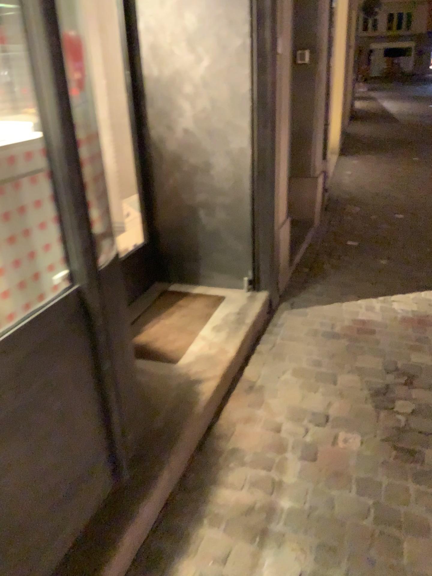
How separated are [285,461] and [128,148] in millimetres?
1828

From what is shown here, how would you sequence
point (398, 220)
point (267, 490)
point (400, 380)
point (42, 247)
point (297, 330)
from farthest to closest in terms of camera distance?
point (398, 220) > point (297, 330) > point (400, 380) > point (267, 490) > point (42, 247)

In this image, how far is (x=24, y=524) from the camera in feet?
3.80

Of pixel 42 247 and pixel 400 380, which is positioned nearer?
pixel 42 247

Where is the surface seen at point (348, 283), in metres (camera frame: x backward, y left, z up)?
(-3.22, -0.89, -0.01)

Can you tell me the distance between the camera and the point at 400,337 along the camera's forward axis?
2.57 m

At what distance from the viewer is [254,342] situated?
253 centimetres

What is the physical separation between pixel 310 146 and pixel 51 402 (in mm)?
3491

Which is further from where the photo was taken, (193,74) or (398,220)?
(398,220)

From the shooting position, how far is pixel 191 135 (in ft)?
8.40

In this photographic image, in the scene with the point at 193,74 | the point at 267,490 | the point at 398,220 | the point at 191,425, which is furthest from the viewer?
the point at 398,220

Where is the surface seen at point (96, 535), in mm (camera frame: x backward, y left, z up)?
(-1379, 338, -726)

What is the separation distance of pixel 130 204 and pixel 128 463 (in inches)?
62.6

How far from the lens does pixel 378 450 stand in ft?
5.94

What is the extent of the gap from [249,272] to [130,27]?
4.67 ft

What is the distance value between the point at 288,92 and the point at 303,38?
0.42 m

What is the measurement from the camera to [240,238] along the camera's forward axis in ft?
8.89

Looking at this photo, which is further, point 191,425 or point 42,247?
point 191,425

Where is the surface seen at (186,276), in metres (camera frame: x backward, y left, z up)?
(-2.92, 0.17, 0.03)

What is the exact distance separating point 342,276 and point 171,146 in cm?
150

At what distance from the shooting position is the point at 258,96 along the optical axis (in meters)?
2.42

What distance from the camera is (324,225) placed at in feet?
14.7

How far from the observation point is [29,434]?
1.14 meters
